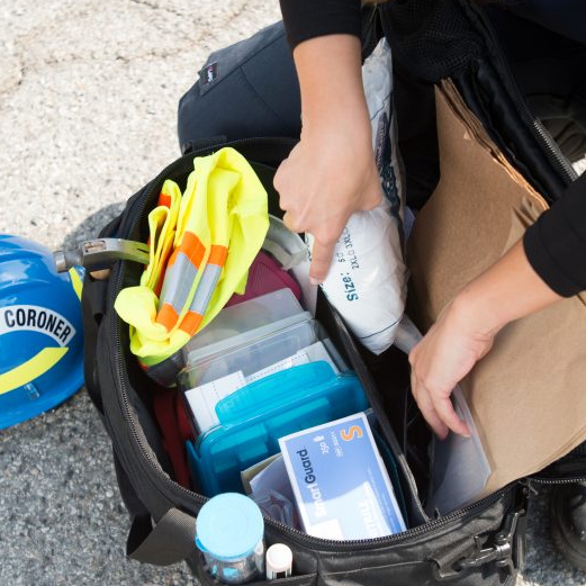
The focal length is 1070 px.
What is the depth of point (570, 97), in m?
0.954
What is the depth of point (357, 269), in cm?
90.7
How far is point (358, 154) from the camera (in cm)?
83.9
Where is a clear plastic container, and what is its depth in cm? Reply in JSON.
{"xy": [252, 351], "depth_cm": 98.1}
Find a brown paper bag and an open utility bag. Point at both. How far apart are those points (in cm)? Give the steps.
Brown paper bag: at (537, 349), depth: about 81.5 cm
Open utility bag: at (434, 561), depth: about 84.3 cm
Difference in the image plane: about 18.3 cm
Depth difference = 84.3 - 81.5 = 2.8 cm
Straight-line distance = sqrt(difference in the image plane^2 + depth difference^2) = sqrt(18.3^2 + 2.8^2) = 18.5 cm
